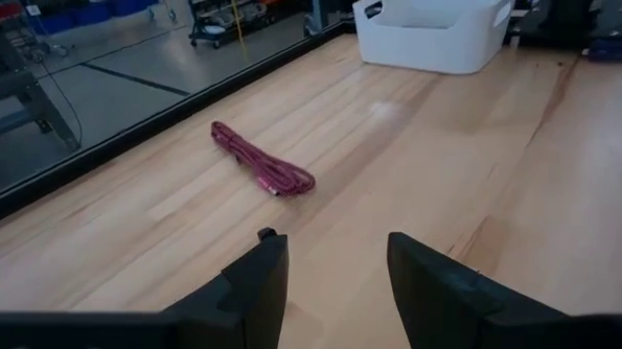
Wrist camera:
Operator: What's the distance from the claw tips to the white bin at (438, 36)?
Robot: It's 0.409 m.
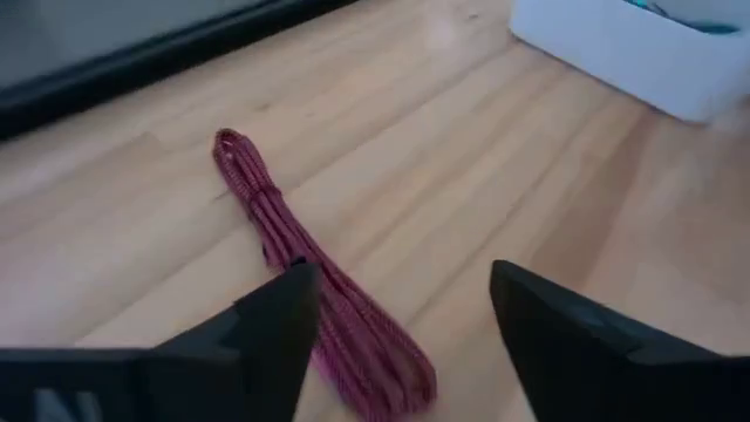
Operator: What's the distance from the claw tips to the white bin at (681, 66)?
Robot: It's 0.274 m.
